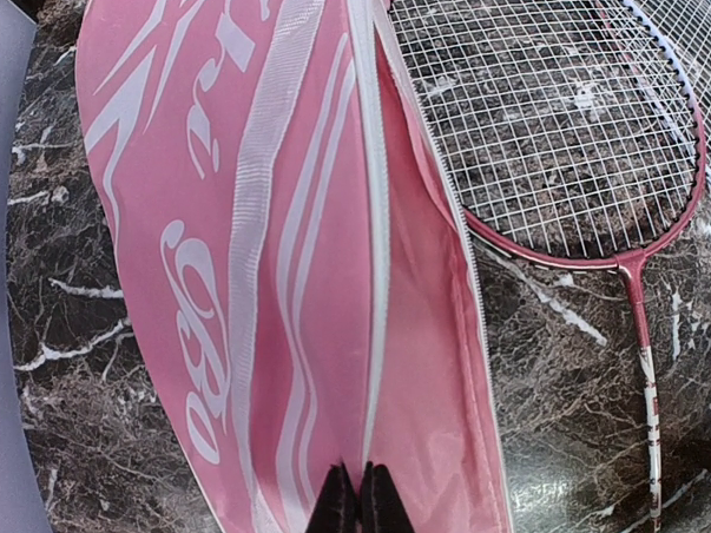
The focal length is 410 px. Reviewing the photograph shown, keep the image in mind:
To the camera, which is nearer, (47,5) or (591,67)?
(591,67)

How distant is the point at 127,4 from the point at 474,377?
1.065ft

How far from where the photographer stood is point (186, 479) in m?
0.19

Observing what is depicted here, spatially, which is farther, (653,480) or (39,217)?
(39,217)

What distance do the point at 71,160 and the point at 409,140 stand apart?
0.22m

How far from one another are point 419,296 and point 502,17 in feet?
0.60

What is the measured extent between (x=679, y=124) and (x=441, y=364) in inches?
8.57

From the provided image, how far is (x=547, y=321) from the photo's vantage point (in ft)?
0.62

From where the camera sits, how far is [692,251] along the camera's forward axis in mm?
186

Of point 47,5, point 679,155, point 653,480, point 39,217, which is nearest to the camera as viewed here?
point 653,480

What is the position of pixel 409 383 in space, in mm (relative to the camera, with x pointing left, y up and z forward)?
(-23, -50, 168)

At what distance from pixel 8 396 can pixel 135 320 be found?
0.14 metres

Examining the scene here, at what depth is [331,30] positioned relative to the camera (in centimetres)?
18.0

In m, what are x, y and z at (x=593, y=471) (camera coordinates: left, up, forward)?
(-0.131, -0.112, 0.176)

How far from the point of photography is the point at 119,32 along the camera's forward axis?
21.4 centimetres

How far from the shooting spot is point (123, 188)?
0.668 ft

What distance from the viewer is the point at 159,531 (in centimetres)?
18.6

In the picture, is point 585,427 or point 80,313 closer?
point 585,427

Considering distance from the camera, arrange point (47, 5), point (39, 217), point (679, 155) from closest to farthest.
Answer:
point (679, 155) → point (39, 217) → point (47, 5)

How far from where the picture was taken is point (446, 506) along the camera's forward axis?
163 millimetres

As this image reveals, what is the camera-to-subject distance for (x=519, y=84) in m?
0.20

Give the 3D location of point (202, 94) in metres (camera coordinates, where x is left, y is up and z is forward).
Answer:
(0.086, 0.096, 0.203)

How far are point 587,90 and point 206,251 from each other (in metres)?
0.23
